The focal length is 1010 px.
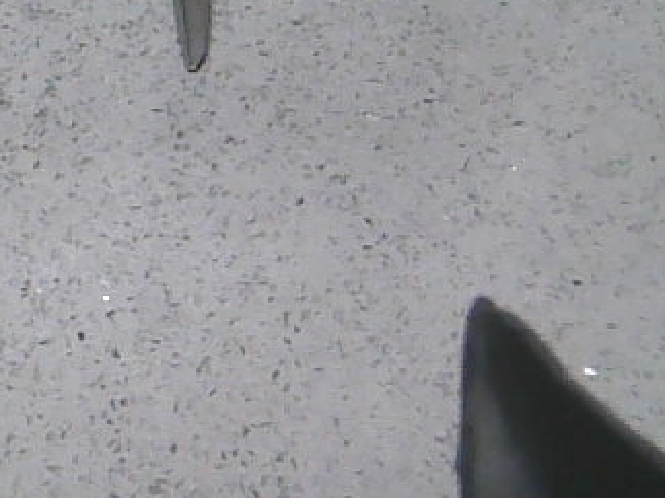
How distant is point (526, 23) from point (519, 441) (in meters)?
0.26

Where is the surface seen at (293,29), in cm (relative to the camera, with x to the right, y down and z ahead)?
(-1.2, -7.1, 32.4)

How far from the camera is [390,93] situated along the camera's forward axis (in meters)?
0.32

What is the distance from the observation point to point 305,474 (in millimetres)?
257

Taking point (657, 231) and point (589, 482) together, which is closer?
point (589, 482)

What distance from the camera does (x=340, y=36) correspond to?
0.33 meters

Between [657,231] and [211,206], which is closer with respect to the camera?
[211,206]

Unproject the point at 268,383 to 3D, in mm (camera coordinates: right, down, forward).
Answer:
(-17, 35, 266)

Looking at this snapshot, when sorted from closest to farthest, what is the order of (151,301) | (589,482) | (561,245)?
1. (589,482)
2. (151,301)
3. (561,245)

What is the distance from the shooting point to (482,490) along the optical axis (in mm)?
116

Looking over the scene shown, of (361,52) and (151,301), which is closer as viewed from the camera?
(151,301)

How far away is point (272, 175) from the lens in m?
0.30

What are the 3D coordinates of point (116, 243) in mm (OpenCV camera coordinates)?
(-59, -1, 275)

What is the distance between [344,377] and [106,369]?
0.06 m

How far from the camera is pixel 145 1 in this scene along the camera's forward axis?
0.32 m

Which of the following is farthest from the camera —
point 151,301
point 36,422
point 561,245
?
point 561,245

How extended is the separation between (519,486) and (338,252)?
18.5 cm

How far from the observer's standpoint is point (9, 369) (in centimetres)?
25.3

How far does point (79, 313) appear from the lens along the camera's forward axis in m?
0.26

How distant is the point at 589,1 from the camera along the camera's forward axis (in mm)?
355

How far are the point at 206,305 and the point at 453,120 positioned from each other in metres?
0.10

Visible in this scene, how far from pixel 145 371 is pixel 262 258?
4.6 centimetres

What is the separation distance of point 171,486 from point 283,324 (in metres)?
0.05
